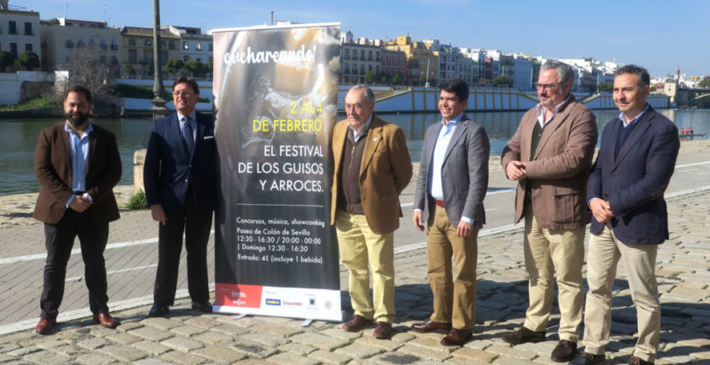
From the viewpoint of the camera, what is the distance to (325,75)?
200 inches

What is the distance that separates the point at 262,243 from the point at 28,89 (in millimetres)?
73195

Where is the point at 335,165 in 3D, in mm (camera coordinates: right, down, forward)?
(-141, -123, 4977)

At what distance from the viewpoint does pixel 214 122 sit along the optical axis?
547 centimetres

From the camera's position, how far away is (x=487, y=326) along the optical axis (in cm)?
501

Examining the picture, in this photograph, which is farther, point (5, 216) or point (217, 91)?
point (5, 216)

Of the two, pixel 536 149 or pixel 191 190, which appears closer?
pixel 536 149

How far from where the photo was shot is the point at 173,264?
5.48 m

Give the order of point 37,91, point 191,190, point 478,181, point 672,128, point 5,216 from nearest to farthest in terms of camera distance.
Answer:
point 672,128, point 478,181, point 191,190, point 5,216, point 37,91

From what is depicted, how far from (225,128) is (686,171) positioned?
49.4 feet

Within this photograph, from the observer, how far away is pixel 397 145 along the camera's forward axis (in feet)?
15.7

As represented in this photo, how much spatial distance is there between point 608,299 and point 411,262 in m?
3.29

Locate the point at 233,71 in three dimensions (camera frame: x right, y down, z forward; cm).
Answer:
(-97, -88, 540)

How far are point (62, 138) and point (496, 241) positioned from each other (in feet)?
17.7

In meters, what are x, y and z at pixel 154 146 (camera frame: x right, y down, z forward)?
(-1.58, -0.28, 5.36)

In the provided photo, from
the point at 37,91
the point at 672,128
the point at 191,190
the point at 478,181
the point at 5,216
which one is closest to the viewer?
the point at 672,128

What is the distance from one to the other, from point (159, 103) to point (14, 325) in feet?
23.8

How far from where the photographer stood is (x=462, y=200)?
4.57m

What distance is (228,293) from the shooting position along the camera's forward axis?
18.1ft

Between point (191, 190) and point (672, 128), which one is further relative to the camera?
point (191, 190)

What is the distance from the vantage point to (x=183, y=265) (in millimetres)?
7109

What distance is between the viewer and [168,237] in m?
5.43

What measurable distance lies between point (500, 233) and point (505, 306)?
360 cm
